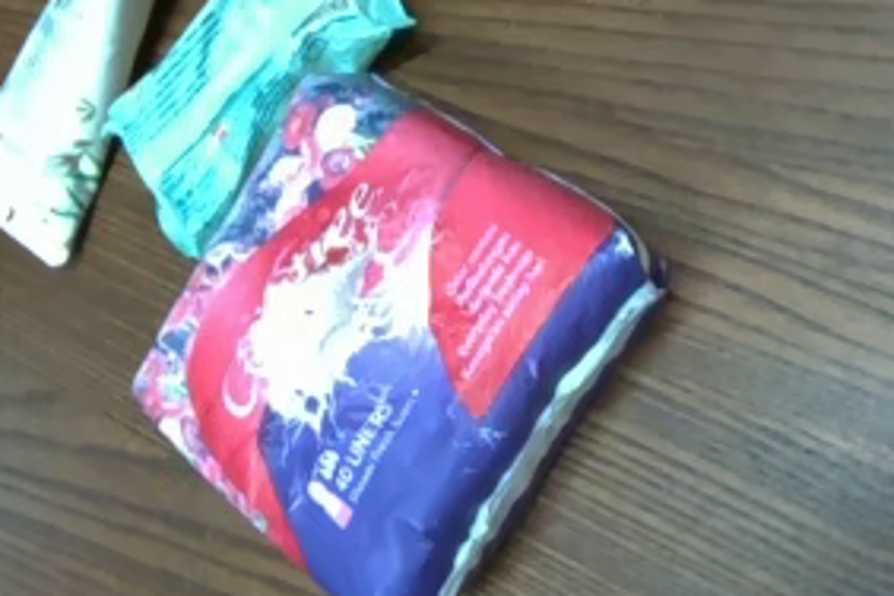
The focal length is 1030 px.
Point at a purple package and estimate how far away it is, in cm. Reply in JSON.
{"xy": [420, 296], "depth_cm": 28.4}
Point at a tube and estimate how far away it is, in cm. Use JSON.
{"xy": [33, 166], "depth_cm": 42.7}
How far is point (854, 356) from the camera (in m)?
0.28
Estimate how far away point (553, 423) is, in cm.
28.8
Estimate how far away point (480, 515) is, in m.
0.29
